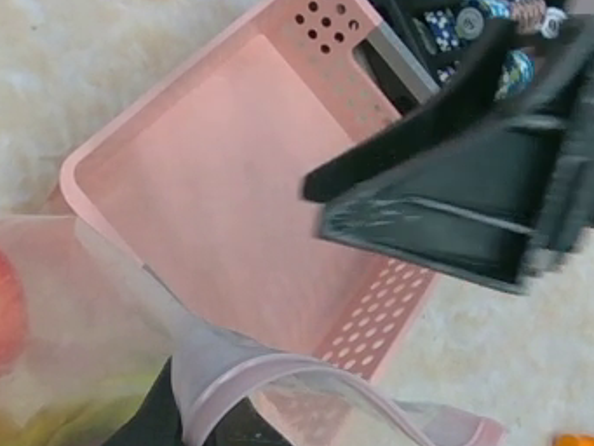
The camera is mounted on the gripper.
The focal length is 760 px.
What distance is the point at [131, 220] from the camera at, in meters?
The camera is 0.474 m from the point at [131, 220].

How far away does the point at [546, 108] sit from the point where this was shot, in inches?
Depth: 11.2 in.

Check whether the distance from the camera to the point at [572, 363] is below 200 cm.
Yes.

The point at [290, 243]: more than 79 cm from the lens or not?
No.

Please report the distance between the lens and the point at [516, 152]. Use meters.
I'd estimate 0.291 m.

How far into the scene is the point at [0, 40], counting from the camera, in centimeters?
It's 46.1 cm away.

